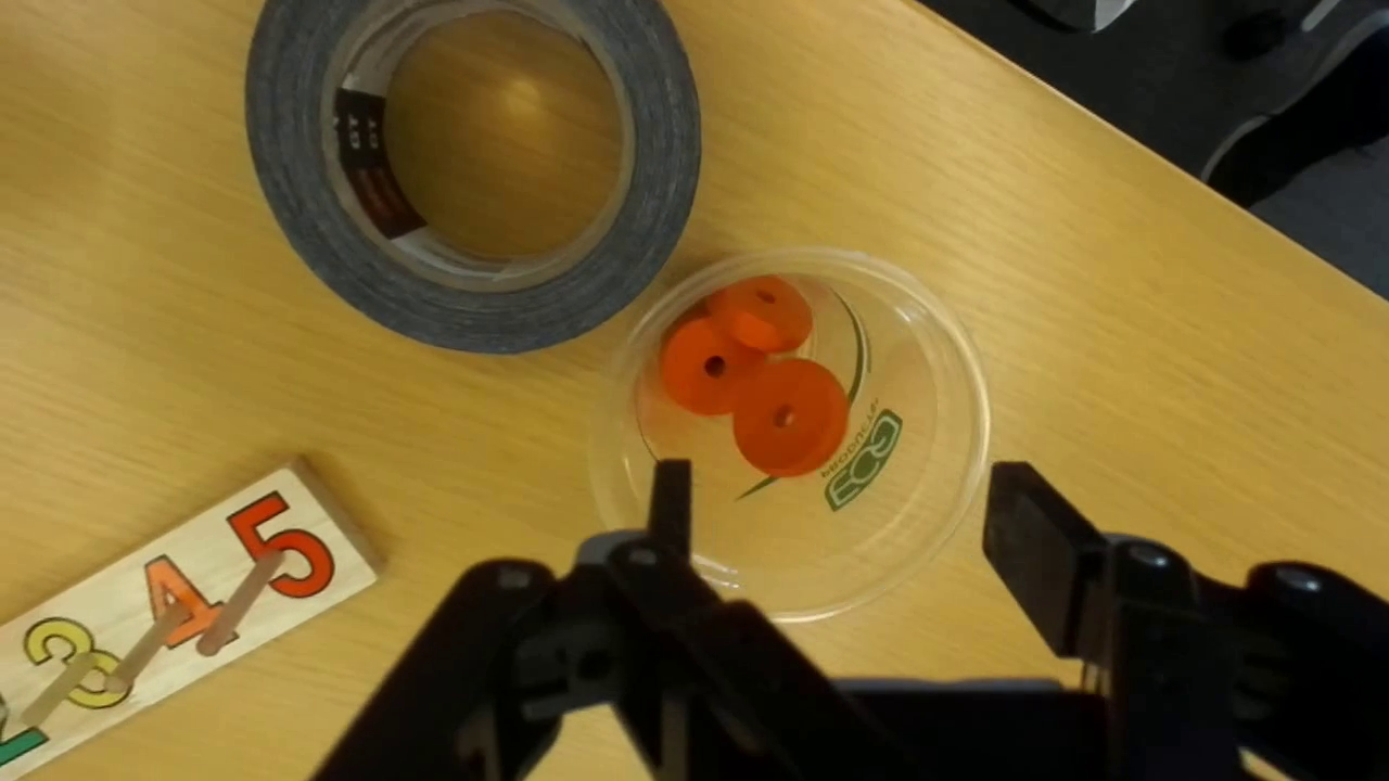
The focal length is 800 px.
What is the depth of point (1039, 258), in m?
0.290
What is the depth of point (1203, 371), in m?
0.311
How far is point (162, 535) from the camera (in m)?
0.282
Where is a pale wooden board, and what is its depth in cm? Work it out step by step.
Position in the image: (212, 565)
Endpoints: (124, 556), (195, 681)
Span in the image = sqrt((195 - 124)^2 + (681 - 556)^2) = 144 px
Real span: about 5.5 cm
Depth = focal length * real span / span in the image = 800 * 5.5 / 144 = 30.6 cm
